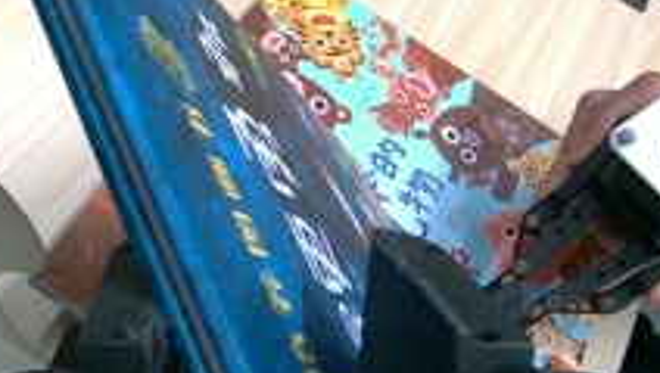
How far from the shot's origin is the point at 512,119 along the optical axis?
17.59 inches

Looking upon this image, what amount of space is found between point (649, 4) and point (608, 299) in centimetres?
37.7

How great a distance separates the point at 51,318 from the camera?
312mm

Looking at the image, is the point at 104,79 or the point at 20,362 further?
the point at 20,362

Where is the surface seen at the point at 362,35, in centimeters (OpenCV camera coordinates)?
(1.8, -9.2, 43.3)

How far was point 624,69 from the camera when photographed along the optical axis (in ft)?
1.84

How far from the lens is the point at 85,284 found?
0.29m

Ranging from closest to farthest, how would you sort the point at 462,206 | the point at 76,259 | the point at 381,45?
the point at 76,259, the point at 462,206, the point at 381,45

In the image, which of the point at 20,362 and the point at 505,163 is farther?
the point at 505,163

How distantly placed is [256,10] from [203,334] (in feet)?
1.17

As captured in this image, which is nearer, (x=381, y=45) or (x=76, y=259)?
(x=76, y=259)

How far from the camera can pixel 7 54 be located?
376 mm

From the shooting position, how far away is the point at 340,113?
1.299 ft

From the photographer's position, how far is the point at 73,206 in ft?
1.13

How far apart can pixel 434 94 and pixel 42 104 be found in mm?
233

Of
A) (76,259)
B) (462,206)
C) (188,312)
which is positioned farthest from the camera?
(462,206)

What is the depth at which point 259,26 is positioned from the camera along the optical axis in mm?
406

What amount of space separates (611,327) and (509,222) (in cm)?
9.8

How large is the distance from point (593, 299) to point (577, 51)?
0.930 feet

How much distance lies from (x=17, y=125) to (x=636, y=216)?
309mm

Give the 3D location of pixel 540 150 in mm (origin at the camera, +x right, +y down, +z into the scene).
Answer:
(125, -21, 442)

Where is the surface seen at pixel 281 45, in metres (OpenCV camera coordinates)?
(-0.030, -0.082, 0.405)

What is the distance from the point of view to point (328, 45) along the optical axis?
16.46 inches
